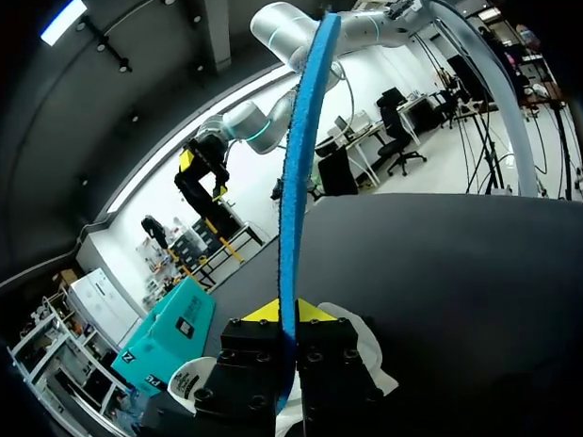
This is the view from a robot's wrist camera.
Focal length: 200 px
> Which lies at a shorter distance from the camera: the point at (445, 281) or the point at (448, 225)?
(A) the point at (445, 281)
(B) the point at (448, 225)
(A) the point at (445, 281)
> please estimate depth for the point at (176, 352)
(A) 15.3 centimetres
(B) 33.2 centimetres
(B) 33.2 centimetres
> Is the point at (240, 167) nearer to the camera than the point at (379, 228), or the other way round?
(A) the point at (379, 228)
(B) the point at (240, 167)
(A) the point at (379, 228)
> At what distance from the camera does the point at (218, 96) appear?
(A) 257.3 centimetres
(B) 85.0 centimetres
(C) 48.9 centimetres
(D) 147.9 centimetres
(A) 257.3 centimetres
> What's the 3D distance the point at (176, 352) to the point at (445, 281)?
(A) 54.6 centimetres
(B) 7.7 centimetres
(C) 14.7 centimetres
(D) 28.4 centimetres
(A) 54.6 centimetres
